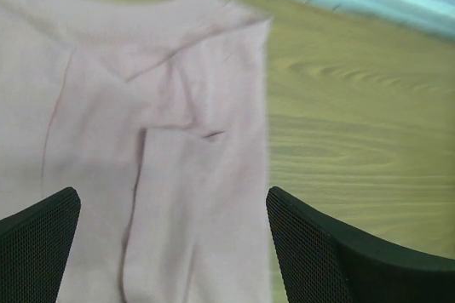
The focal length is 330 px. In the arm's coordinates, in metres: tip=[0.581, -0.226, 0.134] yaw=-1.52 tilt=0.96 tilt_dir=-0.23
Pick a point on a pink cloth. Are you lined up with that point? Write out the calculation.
Pink cloth: at (128, 103)
Going straight down, the gripper lands at: (123, 178)
Offset right in the picture: about 0.003 m
Offset up in the picture: about 0.057 m
Picture right, in the arm's axes = (cos(yaw), sin(yaw)) = (cos(-1.52), sin(-1.52)) = (0.051, -0.999)
Picture up, in the arm's axes = (-sin(yaw), cos(yaw)) = (0.999, 0.051)
Move = offset right * picture right + offset up * picture up = 0.003 * (0.051, -0.999) + 0.057 * (0.999, 0.051) = (0.057, 0.000) m
Goal = tip + move = (0.581, -0.226) + (0.057, 0.000) = (0.638, -0.226) m
Distance to move = sqrt(0.057^2 + 0.000^2) = 0.057 m
Lined up (within 0.02 m)? 0.057 >= 0.02, so no
